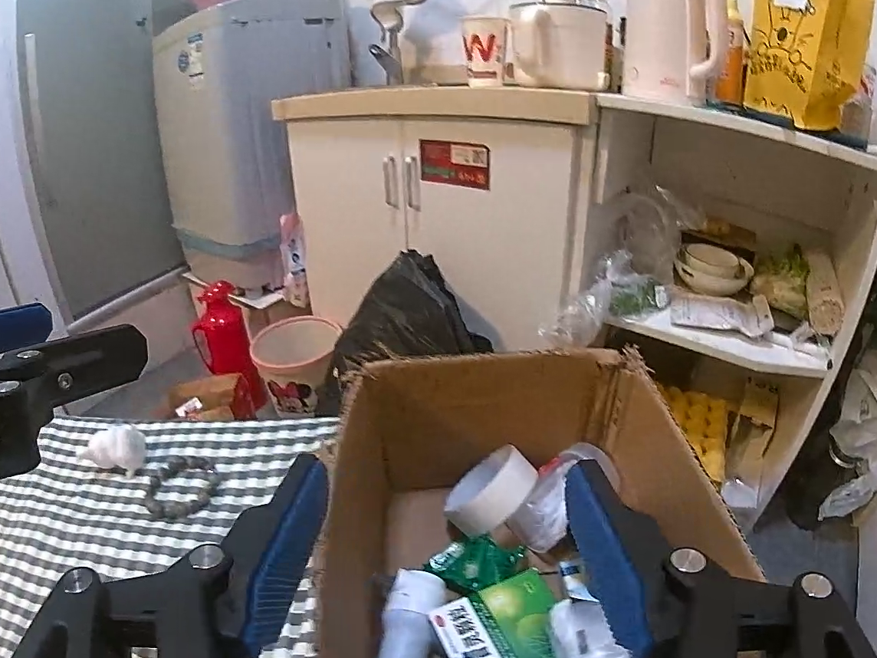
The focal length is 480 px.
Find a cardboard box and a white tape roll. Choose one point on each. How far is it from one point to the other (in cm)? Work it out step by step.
Cardboard box: pixel (420, 423), depth: about 39.2 cm
White tape roll: pixel (501, 482), depth: about 34.4 cm
Gap in the image plane: about 7.4 cm
Depth gap = 39.2 - 34.4 = 4.8 cm
Total distance = sqrt(gap in the image plane^2 + depth gap^2) = sqrt(7.4^2 + 4.8^2) = 8.8 cm
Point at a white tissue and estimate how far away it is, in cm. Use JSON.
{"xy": [118, 444], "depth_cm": 37.3}
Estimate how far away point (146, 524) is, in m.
0.337
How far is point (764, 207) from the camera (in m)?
0.829
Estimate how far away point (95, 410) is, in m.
1.222
